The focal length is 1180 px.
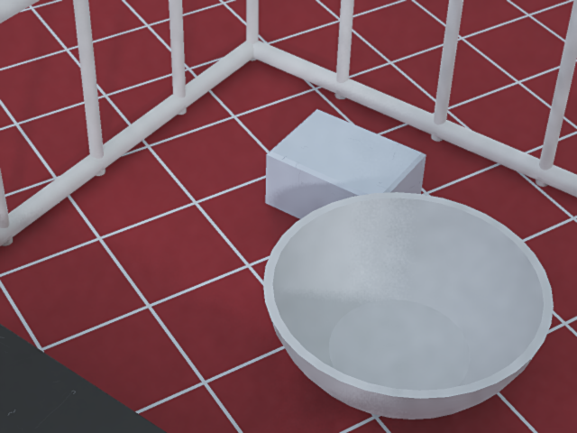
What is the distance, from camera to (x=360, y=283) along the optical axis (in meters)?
0.41

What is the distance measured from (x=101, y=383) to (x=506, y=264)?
140 mm

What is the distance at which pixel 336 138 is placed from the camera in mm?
445

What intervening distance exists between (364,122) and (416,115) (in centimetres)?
2.3

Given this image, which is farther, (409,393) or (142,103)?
(142,103)

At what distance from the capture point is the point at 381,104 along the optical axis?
49.4 centimetres

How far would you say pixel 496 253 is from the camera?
15.75 inches

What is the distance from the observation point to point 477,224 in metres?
0.40

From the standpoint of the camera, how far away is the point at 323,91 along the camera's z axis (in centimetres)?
51.3

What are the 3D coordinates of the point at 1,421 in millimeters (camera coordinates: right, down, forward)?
(-77, 55, 319)

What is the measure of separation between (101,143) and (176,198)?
36 mm

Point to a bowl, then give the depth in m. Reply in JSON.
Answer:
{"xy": [407, 303], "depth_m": 0.413}

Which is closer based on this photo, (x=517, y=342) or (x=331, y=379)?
(x=331, y=379)

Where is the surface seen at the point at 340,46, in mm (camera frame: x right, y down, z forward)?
(22, -71, 492)

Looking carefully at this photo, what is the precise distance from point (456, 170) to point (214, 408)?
15.4 centimetres

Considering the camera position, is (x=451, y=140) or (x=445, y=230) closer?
(x=445, y=230)

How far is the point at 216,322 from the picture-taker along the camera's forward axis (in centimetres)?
40.9

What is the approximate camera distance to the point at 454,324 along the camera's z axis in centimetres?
40.6
